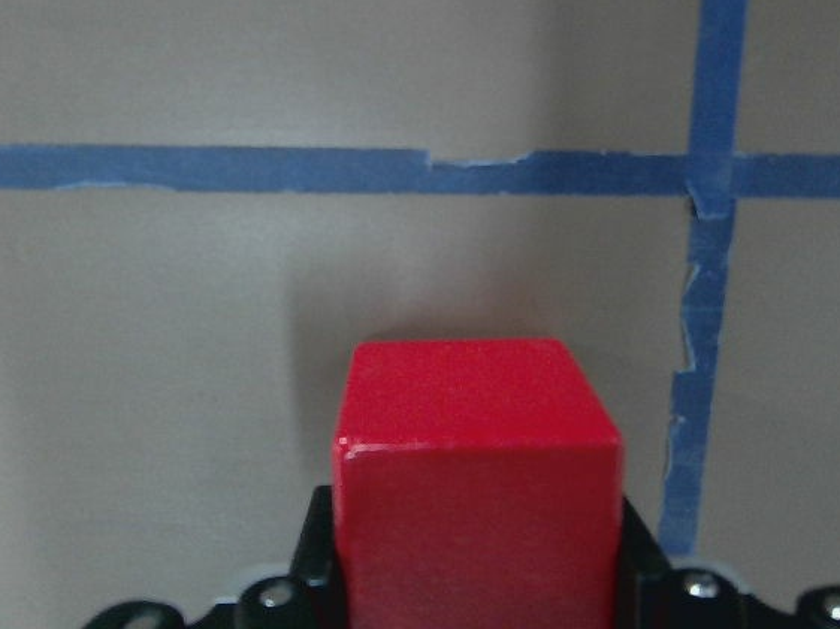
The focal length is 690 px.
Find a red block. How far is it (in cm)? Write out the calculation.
Pixel: (477, 448)
Endpoints: (335, 484), (619, 484)
Apparent span = 619 - 335 = 284 px
Actual span ≈ 4.7 cm
Depth = focal length * actual span / apparent span = 690 * 4.7 / 284 = 11.4 cm
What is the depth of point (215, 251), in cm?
15.9
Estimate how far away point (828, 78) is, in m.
0.149
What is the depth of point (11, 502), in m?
0.176
